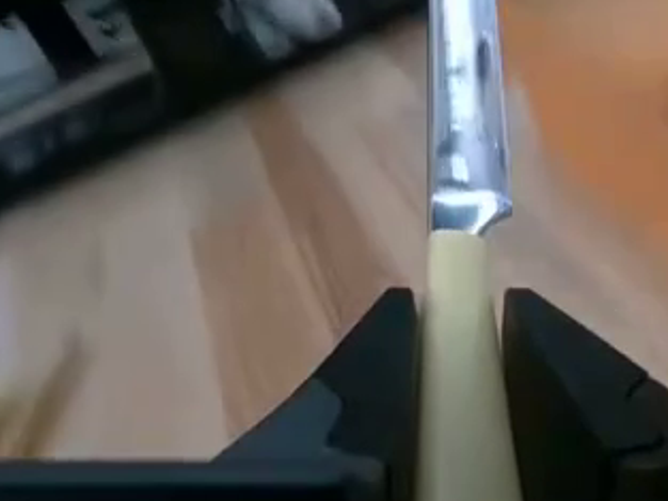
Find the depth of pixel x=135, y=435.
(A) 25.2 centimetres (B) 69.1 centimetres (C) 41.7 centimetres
A

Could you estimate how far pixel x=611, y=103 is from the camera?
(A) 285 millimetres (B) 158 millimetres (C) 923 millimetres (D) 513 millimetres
A

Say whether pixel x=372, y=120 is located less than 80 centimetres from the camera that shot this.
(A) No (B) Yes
B

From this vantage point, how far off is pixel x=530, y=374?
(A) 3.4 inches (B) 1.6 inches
A

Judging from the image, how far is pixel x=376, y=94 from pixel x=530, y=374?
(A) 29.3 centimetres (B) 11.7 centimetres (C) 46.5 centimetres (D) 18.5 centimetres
A

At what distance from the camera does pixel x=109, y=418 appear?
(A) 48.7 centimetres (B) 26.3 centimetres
B

